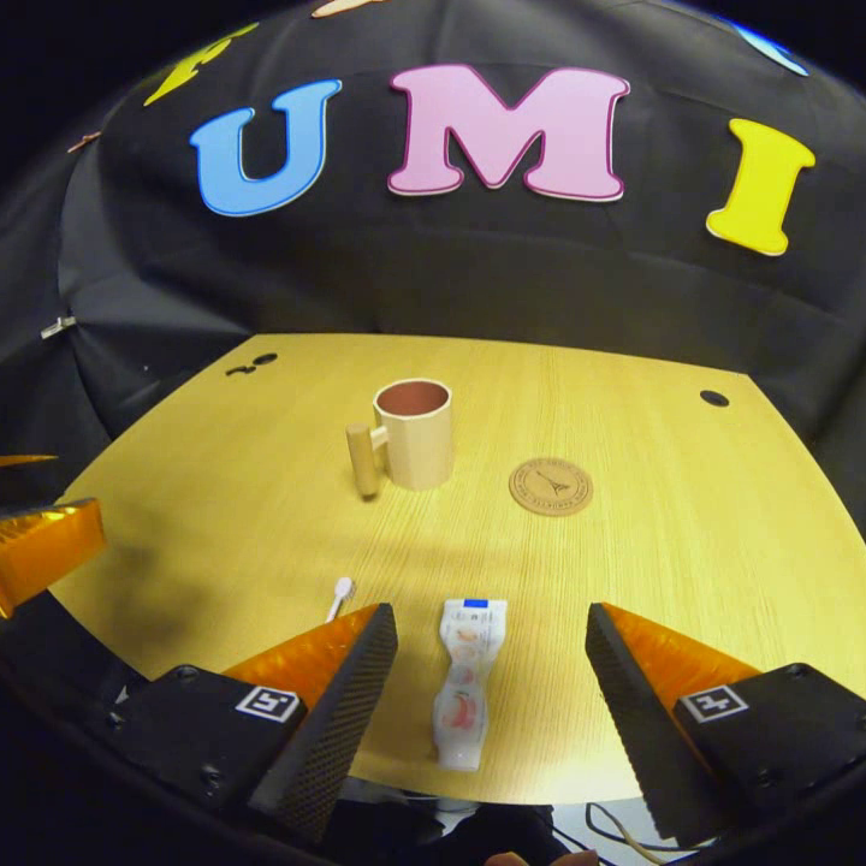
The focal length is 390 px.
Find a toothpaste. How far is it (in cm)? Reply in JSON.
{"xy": [474, 617], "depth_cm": 25.3}
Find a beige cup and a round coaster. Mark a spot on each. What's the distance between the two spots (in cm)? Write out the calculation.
Beige cup: pixel (410, 404), depth: about 38.7 cm
Round coaster: pixel (550, 482), depth: about 39.5 cm
Difference across the image: about 16.9 cm
Depth difference = 39.5 - 38.7 = 0.8 cm
Total distance = sqrt(difference across the image^2 + depth difference^2) = sqrt(16.9^2 + 0.8^2) = 16.9 cm
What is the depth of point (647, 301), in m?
0.594
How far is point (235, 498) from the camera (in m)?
0.357
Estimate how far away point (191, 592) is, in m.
0.252
